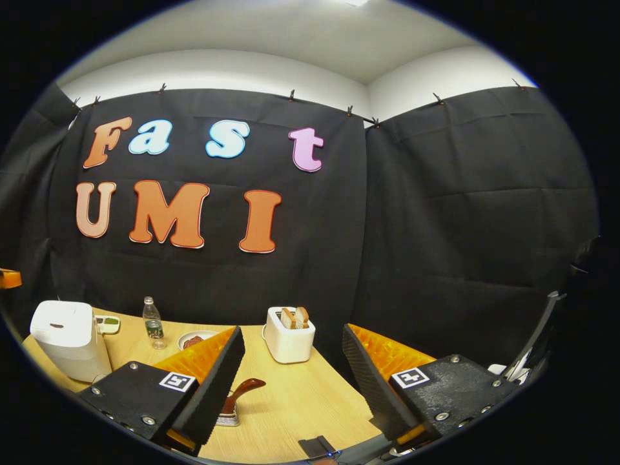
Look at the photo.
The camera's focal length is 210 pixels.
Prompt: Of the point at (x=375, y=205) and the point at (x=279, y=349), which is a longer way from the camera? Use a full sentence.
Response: From the camera's viewpoint, the farther of the point at (x=375, y=205) and the point at (x=279, y=349) is the point at (x=375, y=205).

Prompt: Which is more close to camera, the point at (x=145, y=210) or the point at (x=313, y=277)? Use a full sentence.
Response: Between the point at (x=313, y=277) and the point at (x=145, y=210), the nearer to the camera turns out to be the point at (x=145, y=210).

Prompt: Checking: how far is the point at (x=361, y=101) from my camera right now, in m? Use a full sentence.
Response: The z-distance from the camera to the point at (x=361, y=101) is 1.342 metres.

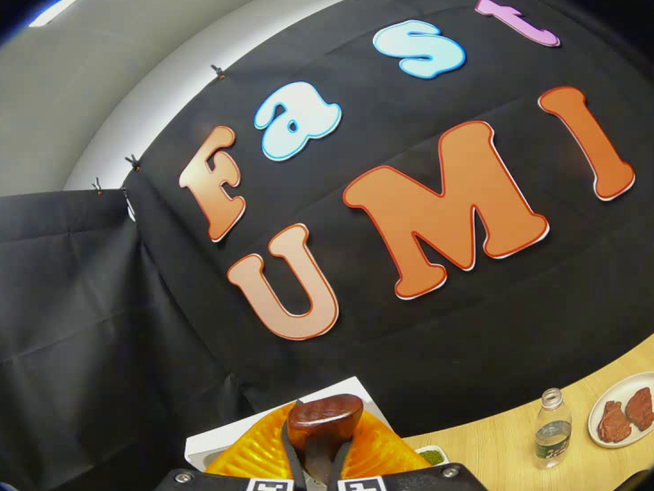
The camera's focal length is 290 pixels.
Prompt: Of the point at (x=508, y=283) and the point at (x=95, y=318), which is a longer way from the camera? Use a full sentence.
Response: From the camera's viewpoint, the farther of the point at (x=508, y=283) and the point at (x=95, y=318) is the point at (x=95, y=318).

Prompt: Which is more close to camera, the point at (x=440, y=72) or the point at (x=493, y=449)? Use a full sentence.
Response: Between the point at (x=493, y=449) and the point at (x=440, y=72), the nearer to the camera turns out to be the point at (x=493, y=449).

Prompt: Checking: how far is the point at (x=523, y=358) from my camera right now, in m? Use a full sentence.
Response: The z-distance from the camera to the point at (x=523, y=358) is 0.492 metres.

